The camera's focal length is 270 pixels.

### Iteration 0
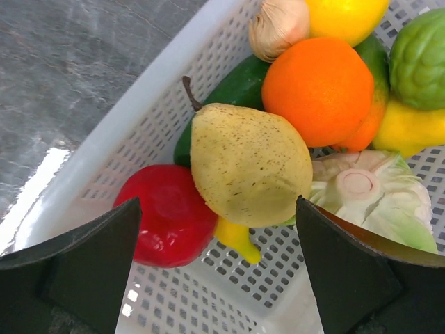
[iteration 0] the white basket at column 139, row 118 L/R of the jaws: Left
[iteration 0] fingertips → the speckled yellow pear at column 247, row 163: 3 cm

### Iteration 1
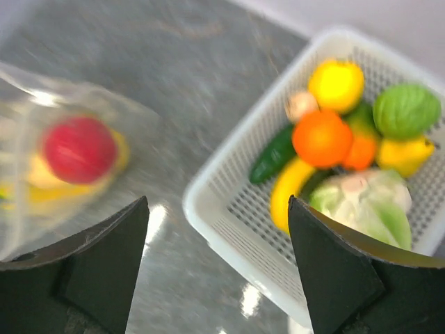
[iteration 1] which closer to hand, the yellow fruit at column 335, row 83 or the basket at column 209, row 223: The basket
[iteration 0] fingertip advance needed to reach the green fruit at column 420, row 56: 11 cm
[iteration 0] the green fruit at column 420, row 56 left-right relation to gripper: Right
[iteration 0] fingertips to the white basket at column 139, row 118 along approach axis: 4 cm
